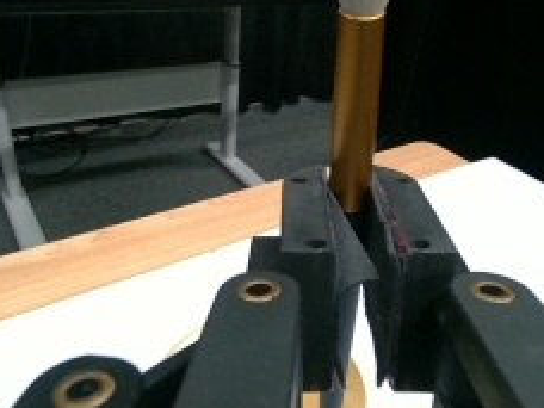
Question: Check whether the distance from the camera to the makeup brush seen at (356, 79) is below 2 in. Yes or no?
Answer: no

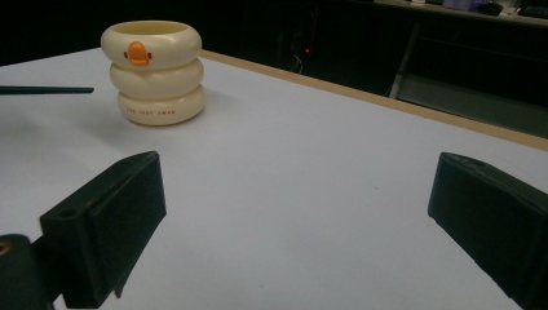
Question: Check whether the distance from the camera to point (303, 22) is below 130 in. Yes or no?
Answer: yes

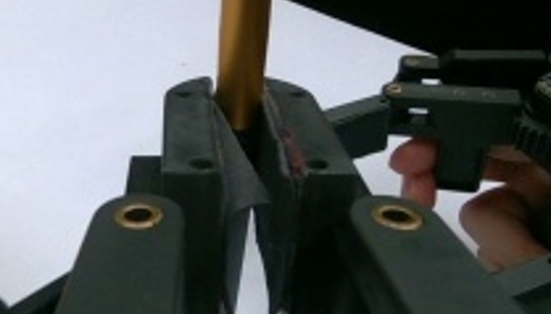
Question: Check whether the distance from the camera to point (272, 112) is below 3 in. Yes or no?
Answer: no

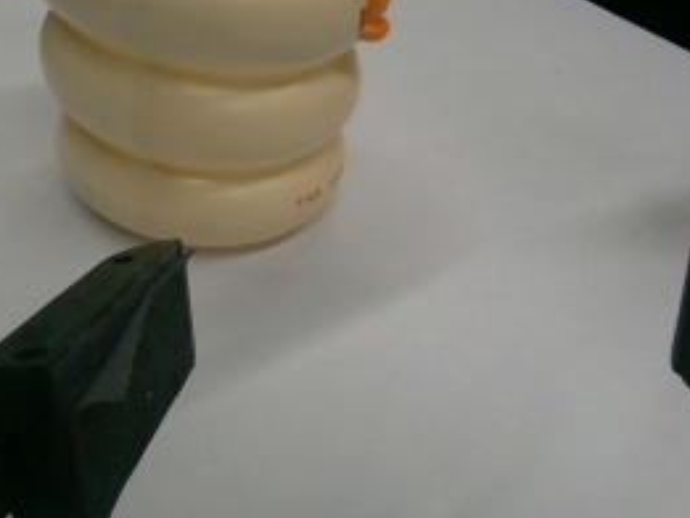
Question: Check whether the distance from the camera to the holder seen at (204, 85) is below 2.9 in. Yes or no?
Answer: no

